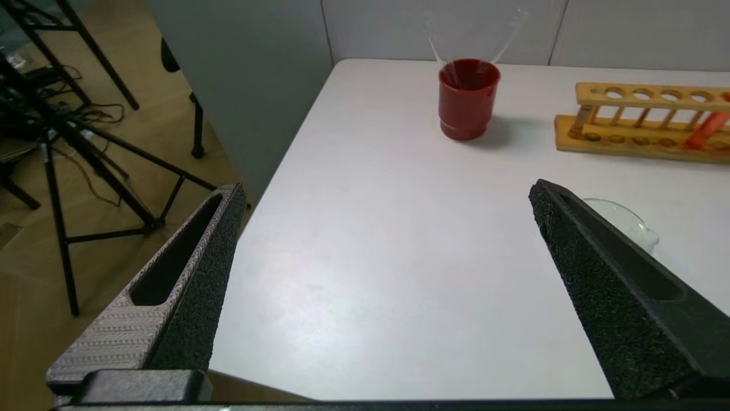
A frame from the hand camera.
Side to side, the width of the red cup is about 2.8 inches.
